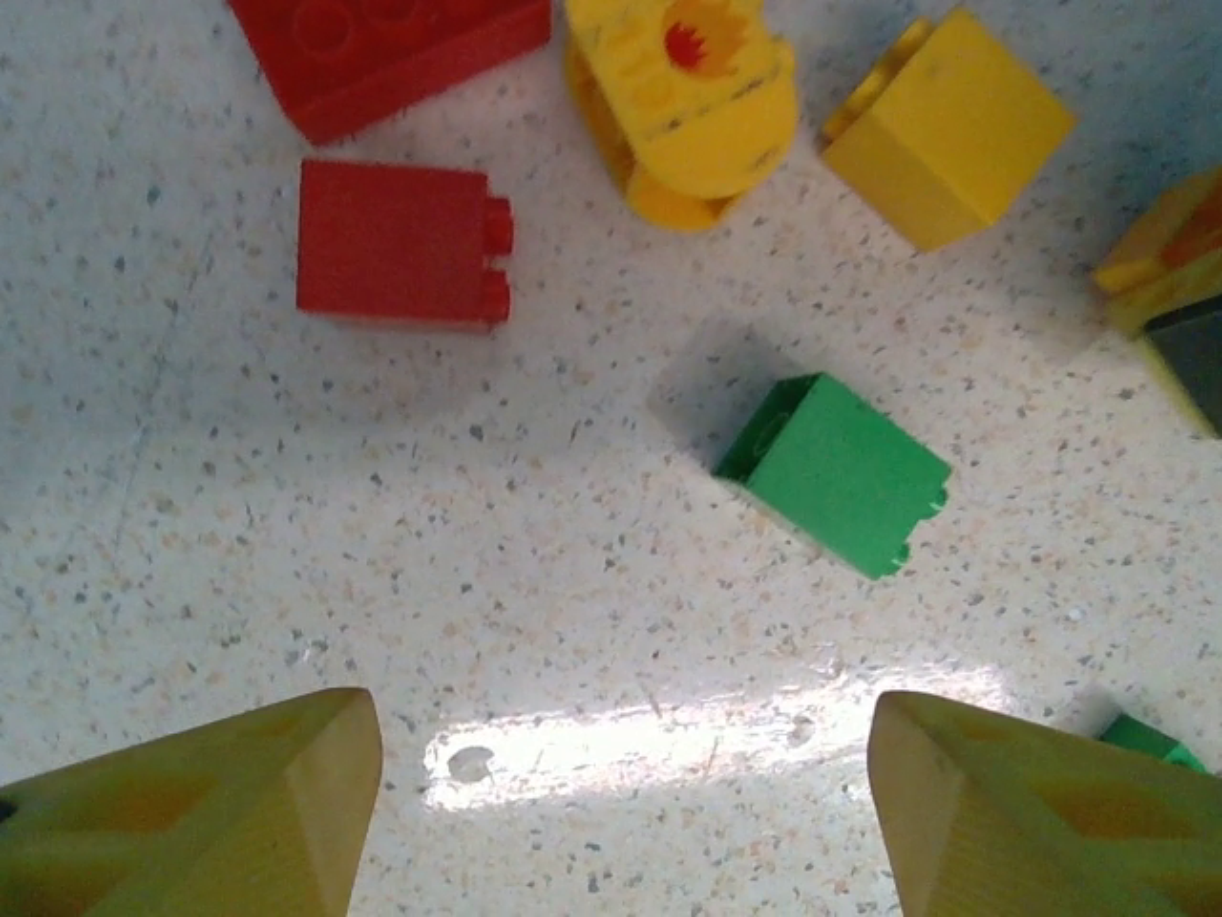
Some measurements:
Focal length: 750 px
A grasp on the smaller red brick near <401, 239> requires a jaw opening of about 0.032 m.
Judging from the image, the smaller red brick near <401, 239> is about 0.045 m long.
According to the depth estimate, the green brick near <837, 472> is 0.165 m from the camera.
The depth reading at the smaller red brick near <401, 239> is 0.155 m.
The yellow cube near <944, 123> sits 0.163 m from the camera.
